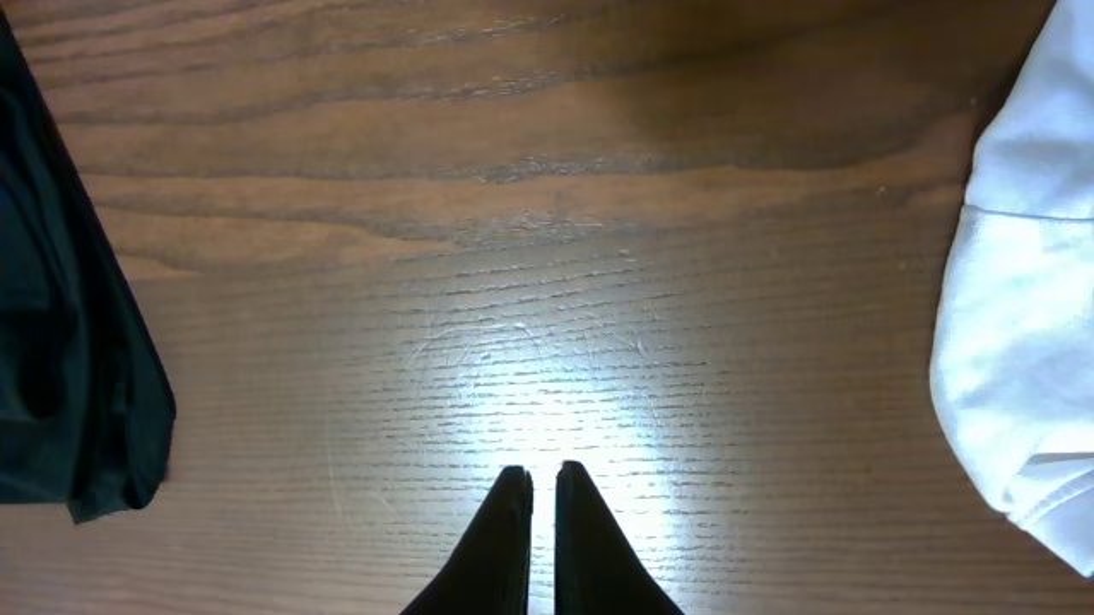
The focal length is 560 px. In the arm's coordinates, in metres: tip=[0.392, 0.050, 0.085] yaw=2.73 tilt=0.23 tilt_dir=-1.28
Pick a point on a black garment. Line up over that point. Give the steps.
Black garment: pixel (86, 392)
Spot straight below the gripper: (585, 337)
Offset right in the picture ≈ -0.204 m
Offset up in the picture ≈ -0.036 m
Picture right, in the arm's axes = (cos(yaw), sin(yaw)) = (cos(2.73), sin(2.73)) = (-0.916, 0.400)
Picture up, in the arm's axes = (-sin(yaw), cos(yaw)) = (-0.400, -0.916)
Move = offset right × picture right + offset up × picture up = -0.204 × (-0.916, 0.400) + (-0.036) × (-0.400, -0.916) = (0.201, -0.049) m
New position = tip + move = (0.392, 0.050) + (0.201, -0.049) = (0.593, 0.001) m
Length of the move = √(0.201² + (-0.049)²) = 0.207 m
Lined up already (within 0.02 m)? 0.207 ≥ 0.02, so no
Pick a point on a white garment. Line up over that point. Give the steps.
White garment: pixel (1012, 364)
Spot straight below the gripper: (585, 337)
Offset right in the picture ≈ 0.121 m
Offset up in the picture ≈ 0.003 m
Picture right, in the arm's axes = (cos(yaw), sin(yaw)) = (cos(2.73), sin(2.73)) = (-0.916, 0.400)
Picture up, in the arm's axes = (-sin(yaw), cos(yaw)) = (-0.400, -0.916)
Move = offset right × picture right + offset up × picture up = 0.121 × (-0.916, 0.400) + 0.003 × (-0.400, -0.916) = (-0.112, 0.046) m
New position = tip + move = (0.392, 0.050) + (-0.112, 0.046) = (0.280, 0.096) m
Length of the move = √((-0.112)² + 0.046²) = 0.121 m
Lined up already (within 0.02 m)? 0.121 ≥ 0.02, so no
